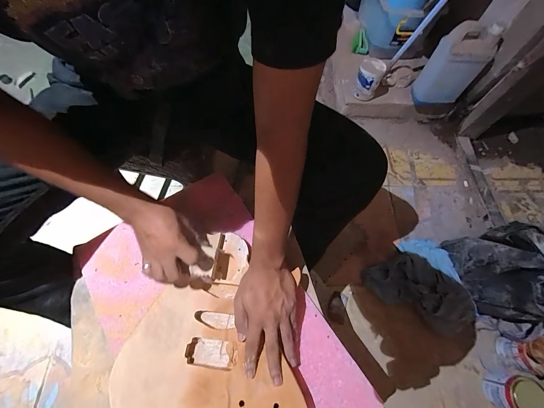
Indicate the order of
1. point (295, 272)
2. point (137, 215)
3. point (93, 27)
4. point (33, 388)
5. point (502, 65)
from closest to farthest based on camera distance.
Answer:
point (93, 27)
point (137, 215)
point (295, 272)
point (33, 388)
point (502, 65)

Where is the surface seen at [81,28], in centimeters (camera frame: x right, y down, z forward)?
(-18.9, -17.4, 25.2)

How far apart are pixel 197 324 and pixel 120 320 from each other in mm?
155

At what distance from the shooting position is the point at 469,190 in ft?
3.512

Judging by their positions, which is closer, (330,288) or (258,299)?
(258,299)

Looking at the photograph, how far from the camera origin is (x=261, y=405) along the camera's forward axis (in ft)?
1.250

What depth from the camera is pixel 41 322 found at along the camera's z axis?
820 millimetres

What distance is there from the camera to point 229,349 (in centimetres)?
42.6

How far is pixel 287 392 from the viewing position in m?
0.387

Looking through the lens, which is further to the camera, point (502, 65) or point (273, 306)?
point (502, 65)

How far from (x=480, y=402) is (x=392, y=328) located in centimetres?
31.1

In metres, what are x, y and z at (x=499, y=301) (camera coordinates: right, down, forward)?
(0.681, 0.290, 0.760)

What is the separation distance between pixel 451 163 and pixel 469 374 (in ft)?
2.643

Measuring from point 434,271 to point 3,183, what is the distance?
42.48 inches

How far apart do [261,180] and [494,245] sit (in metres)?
0.786

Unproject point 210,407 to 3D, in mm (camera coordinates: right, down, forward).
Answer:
(-90, 297, 371)

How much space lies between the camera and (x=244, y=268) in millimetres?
478

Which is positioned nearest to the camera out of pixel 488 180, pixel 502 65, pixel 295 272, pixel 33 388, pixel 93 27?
pixel 93 27

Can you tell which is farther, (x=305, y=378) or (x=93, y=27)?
(x=305, y=378)

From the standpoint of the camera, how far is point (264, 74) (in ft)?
0.943

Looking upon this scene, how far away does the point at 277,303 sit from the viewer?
0.407 metres

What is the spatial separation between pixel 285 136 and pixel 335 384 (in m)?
0.411

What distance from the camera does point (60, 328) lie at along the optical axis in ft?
2.680
